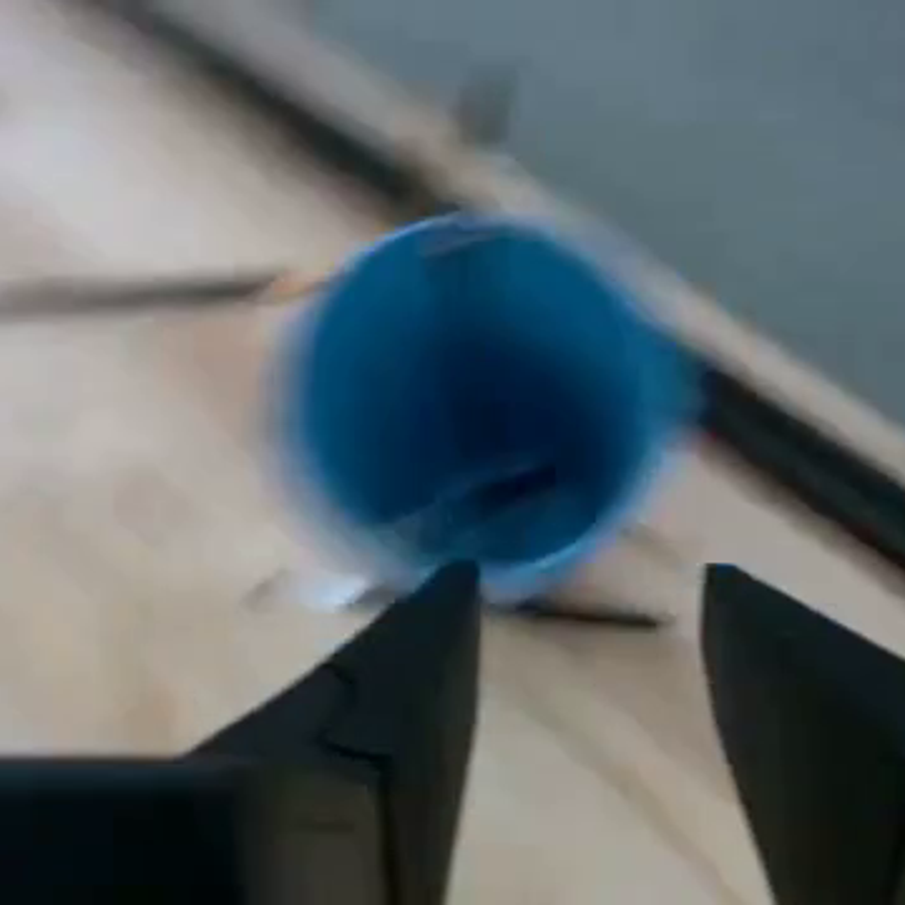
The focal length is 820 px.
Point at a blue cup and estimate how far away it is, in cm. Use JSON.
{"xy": [491, 388], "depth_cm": 24.1}
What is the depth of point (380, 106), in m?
0.338
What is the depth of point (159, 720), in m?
0.275
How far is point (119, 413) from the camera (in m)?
0.313
